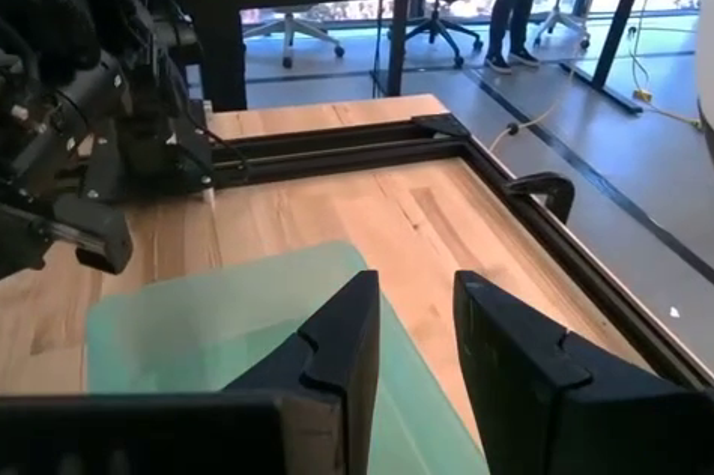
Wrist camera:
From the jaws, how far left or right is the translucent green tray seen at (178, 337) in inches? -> left by 6.4 inches
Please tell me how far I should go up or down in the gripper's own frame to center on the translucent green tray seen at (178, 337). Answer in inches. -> down by 6.7 inches
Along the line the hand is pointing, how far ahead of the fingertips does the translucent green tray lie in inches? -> 8.7 inches
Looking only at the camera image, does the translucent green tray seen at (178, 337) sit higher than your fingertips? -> no
